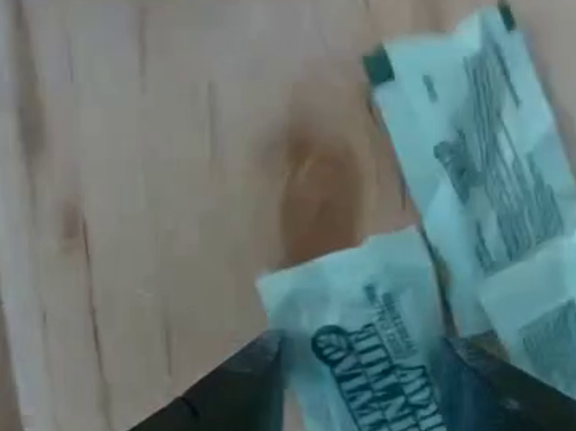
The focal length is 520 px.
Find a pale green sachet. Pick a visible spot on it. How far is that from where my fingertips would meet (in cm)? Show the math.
Where the fingertips would meet: pixel (369, 362), depth ≈ 11.0 cm
Pale green sachet: pixel (462, 104), depth ≈ 10.6 cm
Forward = object depth − fingertip depth = 10.6 − 11.0 = -0.4 cm
Right of the fingertips ≈ 1.9 cm
Down from the fingertips ≈ -5.3 cm
Distance = √(forward² + right² + down²) = √((-0.4)² + 1.9² + (-5.3)²) = 5.6 cm
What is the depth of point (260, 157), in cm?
10.6
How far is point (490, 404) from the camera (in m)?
0.082
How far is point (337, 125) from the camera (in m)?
0.107
